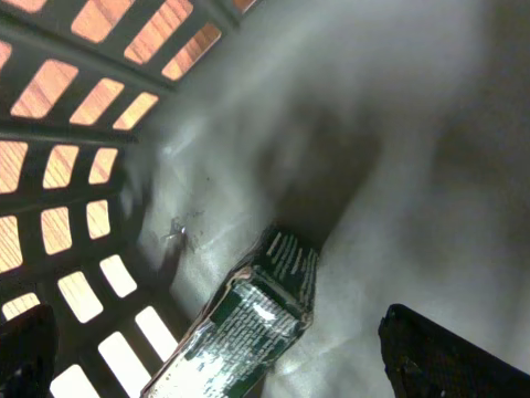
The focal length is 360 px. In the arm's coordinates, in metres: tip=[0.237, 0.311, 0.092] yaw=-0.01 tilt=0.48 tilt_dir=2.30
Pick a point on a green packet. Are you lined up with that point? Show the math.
Green packet: at (255, 316)
Going straight down, the gripper lands at: (223, 311)
Offset right in the picture ~ 0.010 m
Offset up in the picture ~ 0.000 m
Picture right, in the arm's axes = (cos(yaw), sin(yaw)) = (cos(-0.01), sin(-0.01)) = (1.000, -0.010)
Picture up, in the arm's axes = (-sin(yaw), cos(yaw)) = (0.010, 1.000)
Move = offset right * picture right + offset up * picture up = 0.010 * (1.000, -0.010) + 0.000 * (0.010, 1.000) = (0.010, 0.000) m
Goal = tip + move = (0.237, 0.311) + (0.010, 0.000) = (0.247, 0.311) m
Length of the move = sqrt(0.010**2 + 0.000**2) = 0.010 m
Lined up (within 0.02 m)? 0.010 < 0.02, so yes
